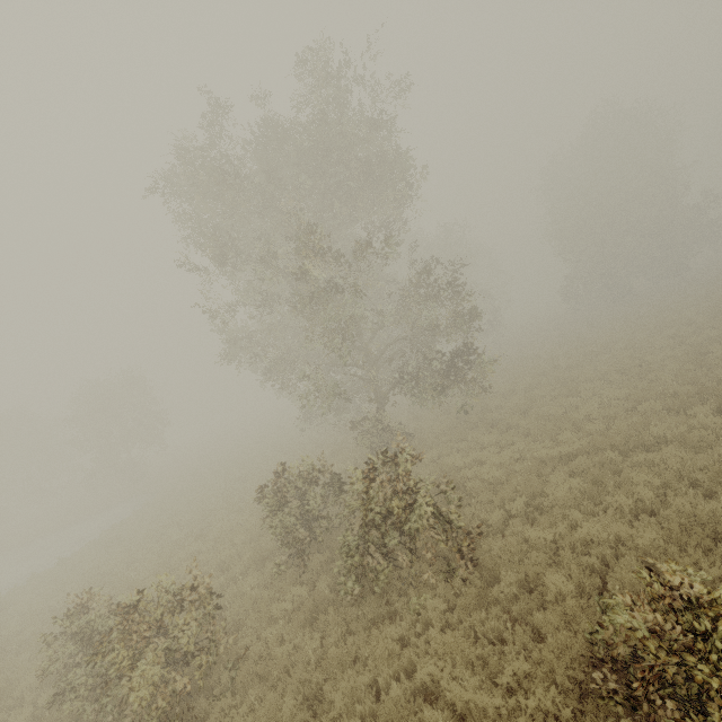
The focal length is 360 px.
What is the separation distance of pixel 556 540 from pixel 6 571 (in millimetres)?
33869

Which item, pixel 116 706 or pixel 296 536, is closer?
pixel 116 706

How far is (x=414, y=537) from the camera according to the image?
27.2ft

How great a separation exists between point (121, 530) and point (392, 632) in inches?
851

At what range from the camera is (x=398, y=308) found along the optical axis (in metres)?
18.2

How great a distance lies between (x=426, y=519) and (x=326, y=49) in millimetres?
16247

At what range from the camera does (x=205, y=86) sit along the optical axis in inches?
577

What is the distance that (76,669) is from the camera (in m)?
7.55

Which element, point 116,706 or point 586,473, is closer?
point 116,706

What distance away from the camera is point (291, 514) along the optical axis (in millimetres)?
10156

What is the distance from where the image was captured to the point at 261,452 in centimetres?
2903

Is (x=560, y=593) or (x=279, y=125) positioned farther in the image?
(x=279, y=125)

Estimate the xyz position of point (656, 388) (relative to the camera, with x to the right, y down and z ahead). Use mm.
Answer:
(10668, 999, 13055)

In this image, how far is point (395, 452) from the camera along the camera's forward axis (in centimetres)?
891

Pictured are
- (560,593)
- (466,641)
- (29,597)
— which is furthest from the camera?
(29,597)

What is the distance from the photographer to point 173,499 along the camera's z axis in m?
23.3

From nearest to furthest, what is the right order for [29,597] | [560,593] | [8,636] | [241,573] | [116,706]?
[560,593]
[116,706]
[241,573]
[8,636]
[29,597]

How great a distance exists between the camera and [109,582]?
14312 millimetres

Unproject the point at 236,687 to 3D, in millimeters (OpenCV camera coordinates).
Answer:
(-2466, 6460, 7141)

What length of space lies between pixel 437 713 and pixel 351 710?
144 centimetres
